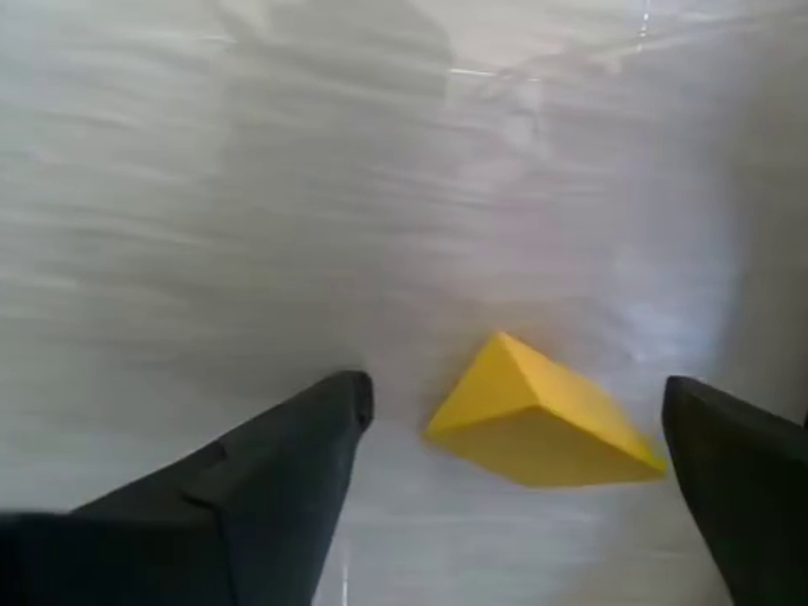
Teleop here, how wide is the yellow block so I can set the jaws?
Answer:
Around 1.0 inches, I'd say.
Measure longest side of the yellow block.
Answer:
About 1.6 inches, I think.
